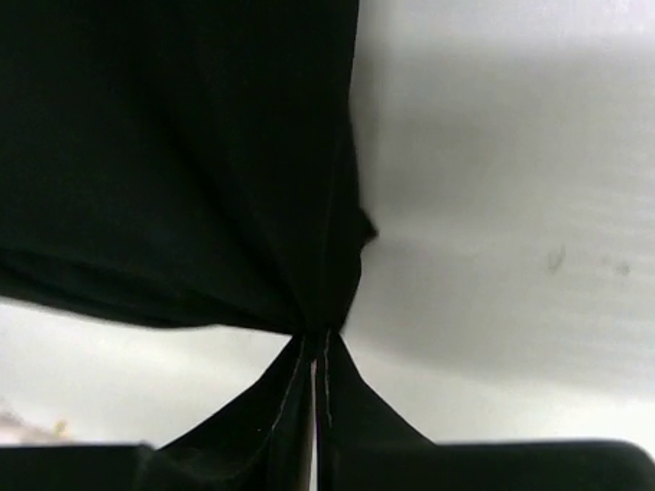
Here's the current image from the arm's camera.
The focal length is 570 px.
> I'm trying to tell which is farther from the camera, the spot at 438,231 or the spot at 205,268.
the spot at 205,268
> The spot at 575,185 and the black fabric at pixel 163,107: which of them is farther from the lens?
the black fabric at pixel 163,107
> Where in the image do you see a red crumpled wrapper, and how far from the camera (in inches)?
not in view
